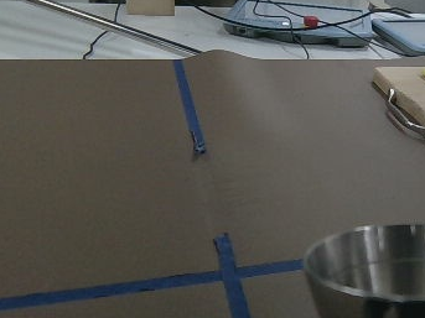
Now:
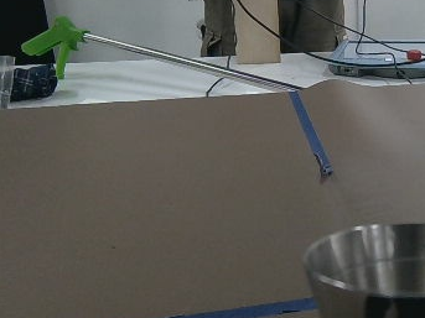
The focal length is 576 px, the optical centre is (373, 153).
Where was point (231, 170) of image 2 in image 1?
[103, 144]
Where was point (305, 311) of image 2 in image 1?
[162, 289]
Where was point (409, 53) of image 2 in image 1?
[306, 19]
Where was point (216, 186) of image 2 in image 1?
[85, 161]
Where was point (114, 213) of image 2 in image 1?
out of view
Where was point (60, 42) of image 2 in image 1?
out of view
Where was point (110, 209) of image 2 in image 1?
out of view
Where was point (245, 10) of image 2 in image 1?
out of view
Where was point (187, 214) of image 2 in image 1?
[53, 190]
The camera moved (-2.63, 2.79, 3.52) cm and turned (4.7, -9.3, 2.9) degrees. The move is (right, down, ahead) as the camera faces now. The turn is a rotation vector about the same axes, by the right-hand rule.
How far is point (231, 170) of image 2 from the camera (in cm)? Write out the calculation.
In image 1: (103, 144)
Lens distortion: small
With the camera's turn undone = (103, 144) rotated by (-4.7, 9.3, -2.9) degrees = (210, 201)
Shift in y = 201 - 170 = 31 px
Pixels from centre = 201 - 153 = 48 px
Depth = (focal length * move down - pixels from centre * move ahead) / shift = (576 * 2.79 - 48 * 3.52) / 31 = (1607.04 - 168.96) / 31 = 1438.08 / 31 = 46.4 cm
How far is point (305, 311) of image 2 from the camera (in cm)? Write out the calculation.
In image 1: (162, 289)
Lens distortion: small
With the camera's turn undone = (162, 289) rotated by (-4.7, 9.3, -2.9) degrees = (267, 341)
Shift in x = 267 - 305 = -38 px
Pixels from centre = 267 - 373 = -106 px
Depth = (focal length * move right - pixels from centre * move ahead) / shift = (576 * (-2.63) - (-106) * 3.52) / (-38) = (-1514.88 - (-373.12)) / (-38) = -1141.76 / (-38) = 30.0 cm
